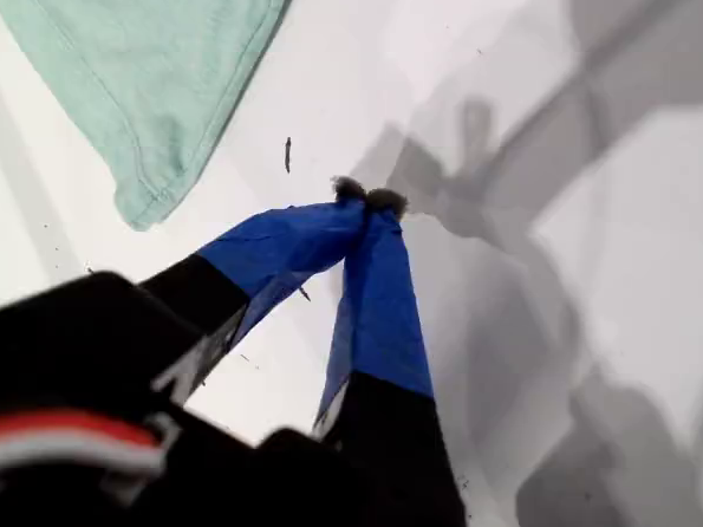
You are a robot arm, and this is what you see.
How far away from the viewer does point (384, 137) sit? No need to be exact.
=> about 19 centimetres
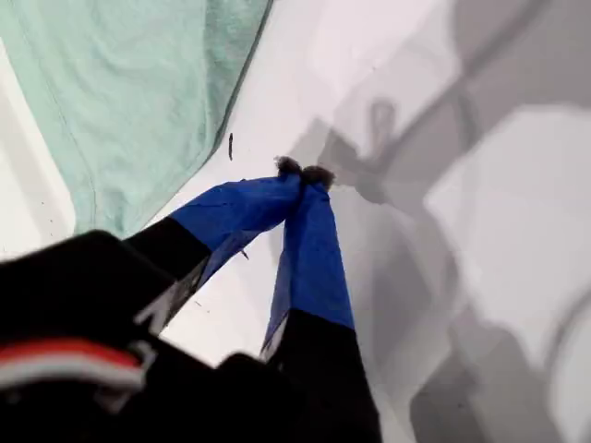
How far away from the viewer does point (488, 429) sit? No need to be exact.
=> about 17 centimetres
